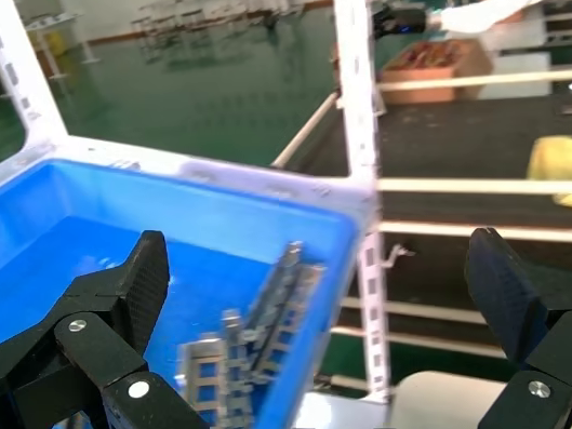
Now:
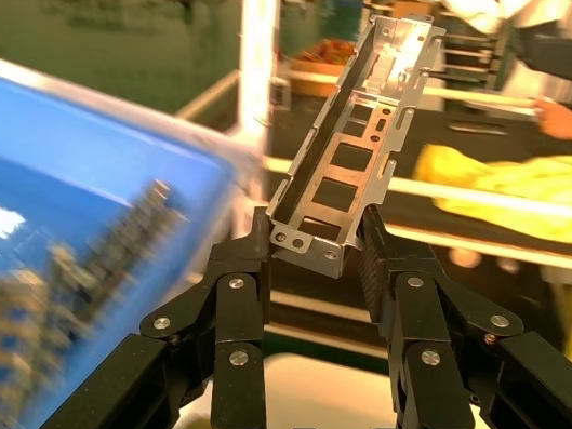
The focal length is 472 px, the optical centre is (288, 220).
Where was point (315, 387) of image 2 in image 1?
[455, 402]
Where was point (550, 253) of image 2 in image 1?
out of view
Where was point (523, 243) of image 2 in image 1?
out of view
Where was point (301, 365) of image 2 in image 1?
[438, 382]
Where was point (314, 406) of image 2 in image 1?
[457, 422]
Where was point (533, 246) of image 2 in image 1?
out of view
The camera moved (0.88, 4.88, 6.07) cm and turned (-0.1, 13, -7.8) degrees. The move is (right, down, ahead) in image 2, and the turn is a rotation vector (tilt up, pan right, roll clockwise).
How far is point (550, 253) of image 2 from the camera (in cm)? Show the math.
Same point in image 1: out of view, so can't triangulate
Depth by eye ≈ 93.0 cm
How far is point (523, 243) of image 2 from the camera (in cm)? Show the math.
Same point in image 1: out of view, so can't triangulate
Depth by eye ≈ 93.8 cm
